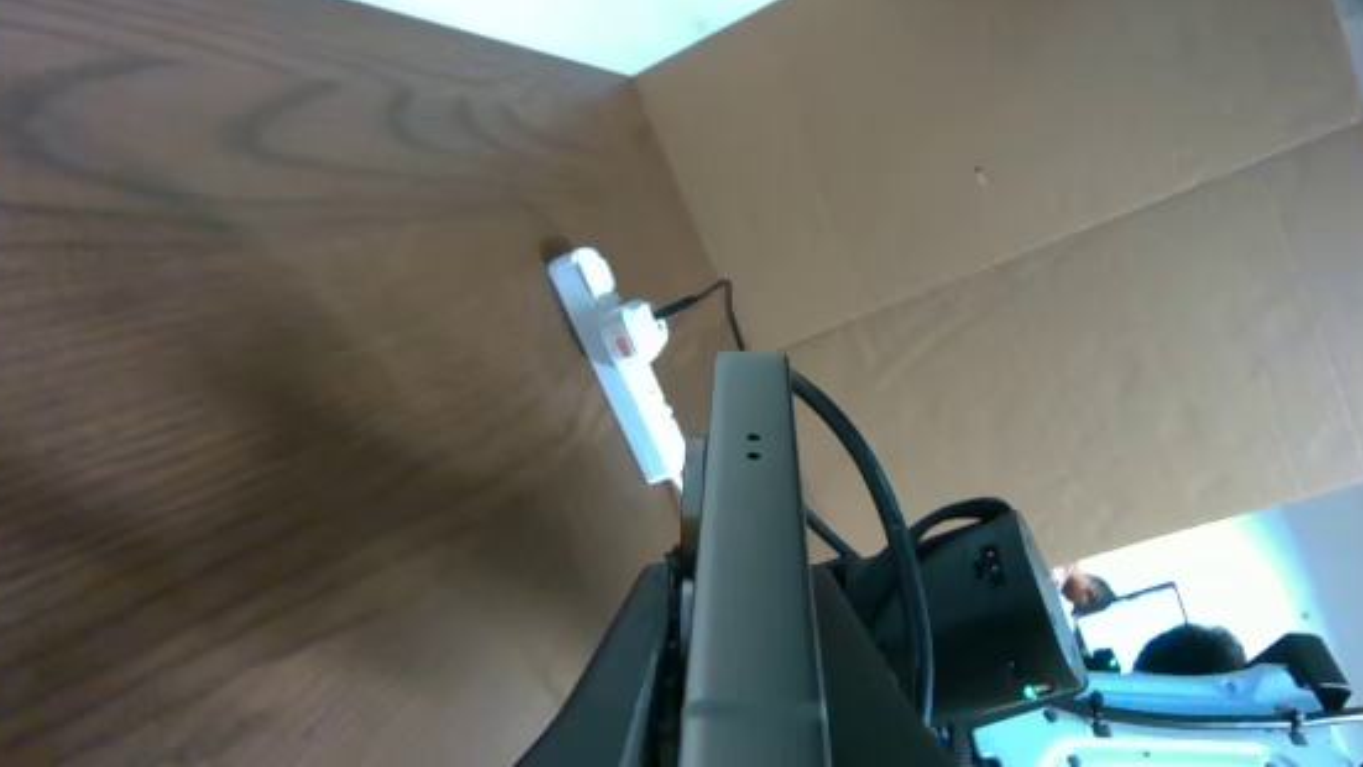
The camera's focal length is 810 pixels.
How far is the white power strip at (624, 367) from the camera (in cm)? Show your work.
Physical size ≈ 5.8 cm
Edges: (600, 379), (662, 349)
Size in the image = √((662 - 600)² + (379 - 349)²) = 69 px
Distance = focal length · physical size / size in the image = 810 · 5.8 / 69 = 68.1 cm
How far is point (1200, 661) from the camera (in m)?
0.385
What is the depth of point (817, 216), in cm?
104.4
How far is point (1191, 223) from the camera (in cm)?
94.5
